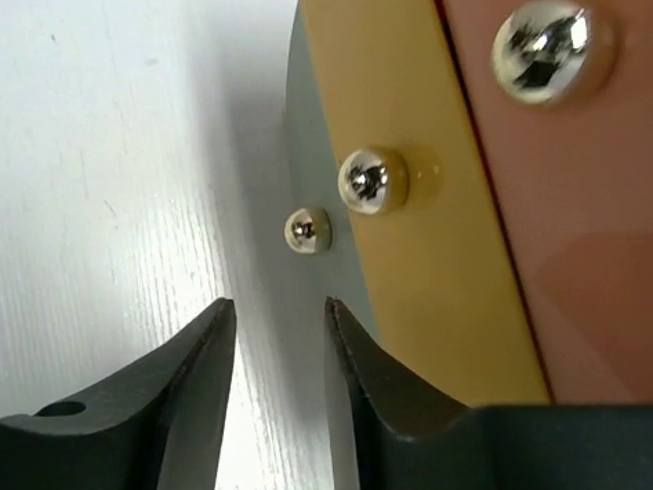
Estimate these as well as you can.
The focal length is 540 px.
Say the depth of the spot at pixel 282,434. Roughly is fine.
That's 28 cm.
depth of the spot at pixel 108,39
Roughly is fine.
Roughly 30 cm.
which of the spot at pixel 274,162 and the spot at pixel 438,352 does the camera see from farther away
I'd go with the spot at pixel 274,162.
What distance is there between the spot at pixel 182,25 and the spot at pixel 171,354? Roughly is fine.
Roughly 26 cm in a straight line.
Say the depth of the spot at pixel 171,354. Roughly is fine.
I'd estimate 10 cm.
